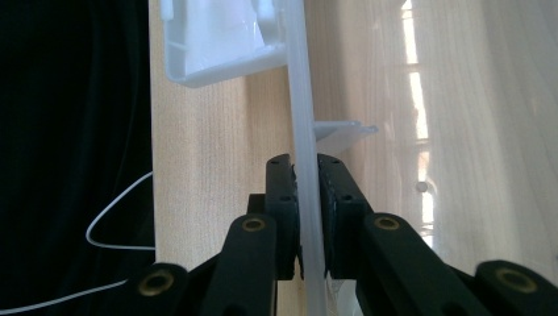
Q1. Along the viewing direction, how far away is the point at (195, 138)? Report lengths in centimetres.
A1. 17 cm.

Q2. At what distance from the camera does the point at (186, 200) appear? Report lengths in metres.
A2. 0.17 m.

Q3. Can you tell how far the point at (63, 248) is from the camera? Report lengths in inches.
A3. 7 in.

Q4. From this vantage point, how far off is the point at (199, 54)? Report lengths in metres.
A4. 0.10 m.

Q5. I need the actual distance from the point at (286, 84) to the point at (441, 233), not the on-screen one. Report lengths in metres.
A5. 0.12 m.

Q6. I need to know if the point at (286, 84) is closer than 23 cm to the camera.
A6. Yes.

